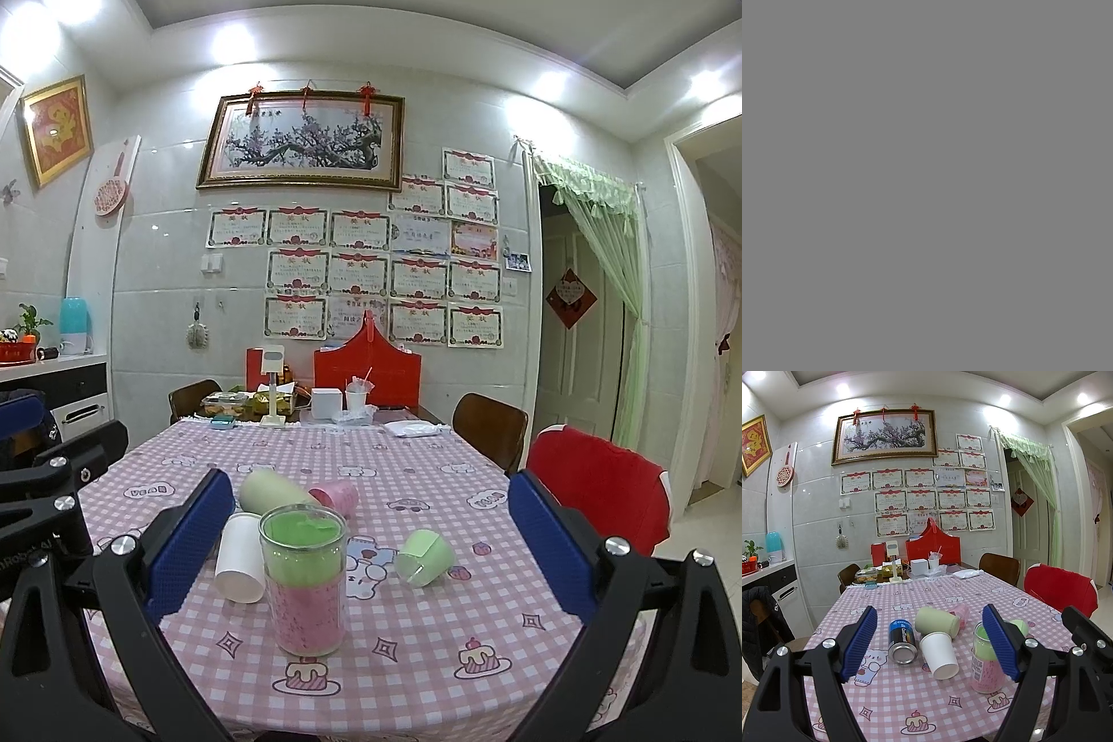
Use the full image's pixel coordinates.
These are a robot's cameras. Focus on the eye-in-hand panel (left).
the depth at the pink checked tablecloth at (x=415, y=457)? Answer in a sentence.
The pink checked tablecloth at (x=415, y=457) sits 81.0 cm from the camera.
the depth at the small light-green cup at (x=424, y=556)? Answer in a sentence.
The small light-green cup at (x=424, y=556) sits 34.3 cm from the camera.
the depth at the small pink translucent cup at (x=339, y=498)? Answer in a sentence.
The small pink translucent cup at (x=339, y=498) sits 49.4 cm from the camera.
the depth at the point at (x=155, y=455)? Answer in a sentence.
The point at (x=155, y=455) sits 66.7 cm from the camera.
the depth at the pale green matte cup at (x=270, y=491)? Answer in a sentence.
The pale green matte cup at (x=270, y=491) sits 44.7 cm from the camera.
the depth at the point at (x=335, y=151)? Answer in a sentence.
The point at (x=335, y=151) sits 144.3 cm from the camera.
